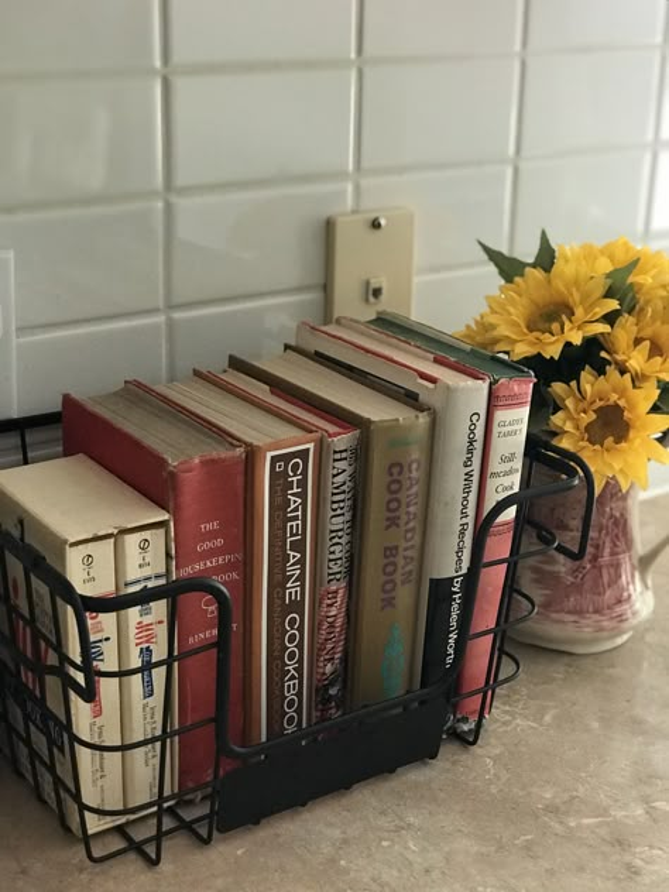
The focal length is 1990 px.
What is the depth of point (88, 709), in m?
1.308
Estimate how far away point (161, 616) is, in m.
1.311
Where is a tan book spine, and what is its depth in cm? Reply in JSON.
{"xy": [388, 556], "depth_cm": 137.2}
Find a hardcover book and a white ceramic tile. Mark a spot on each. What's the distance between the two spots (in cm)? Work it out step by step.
Hardcover book: pixel (493, 481), depth ~ 139.0 cm
White ceramic tile: pixel (260, 126), depth ~ 151.3 cm
Difference across the image ~ 31.5 cm
Depth difference = 151.3 - 139.0 = 12.3 cm
Straight-line distance = sqrt(difference across the image**2 + depth difference**2) = sqrt(31.5**2 + 12.3**2) = 33.8 cm
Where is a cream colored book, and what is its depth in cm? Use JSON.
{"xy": [141, 654], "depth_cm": 131.2}
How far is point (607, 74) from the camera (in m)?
1.724
